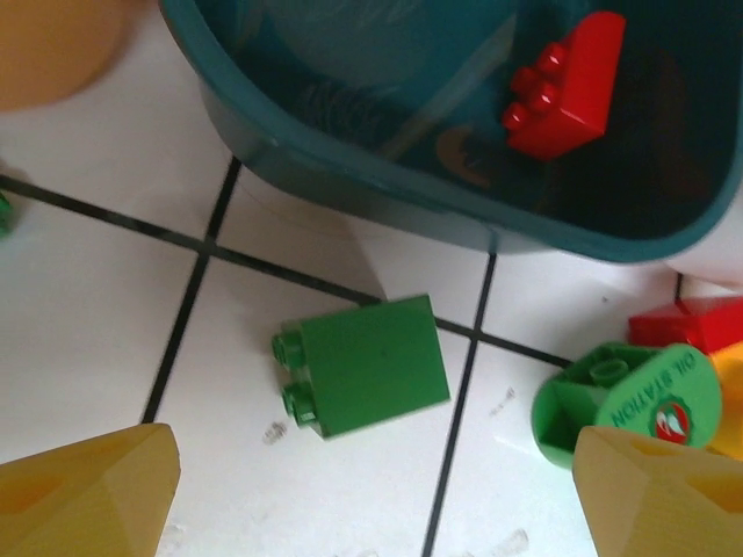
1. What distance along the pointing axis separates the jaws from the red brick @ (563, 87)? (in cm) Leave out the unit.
9.9
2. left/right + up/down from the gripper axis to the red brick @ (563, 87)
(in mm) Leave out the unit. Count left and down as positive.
(-64, -62)
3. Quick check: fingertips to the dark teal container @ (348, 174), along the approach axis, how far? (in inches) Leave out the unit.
0.9
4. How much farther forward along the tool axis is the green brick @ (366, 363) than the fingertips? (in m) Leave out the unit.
0.032
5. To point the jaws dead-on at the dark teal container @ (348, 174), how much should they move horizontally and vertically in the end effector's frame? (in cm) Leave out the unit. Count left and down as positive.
(0.6, -5.1)
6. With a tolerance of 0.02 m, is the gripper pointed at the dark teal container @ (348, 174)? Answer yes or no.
No.
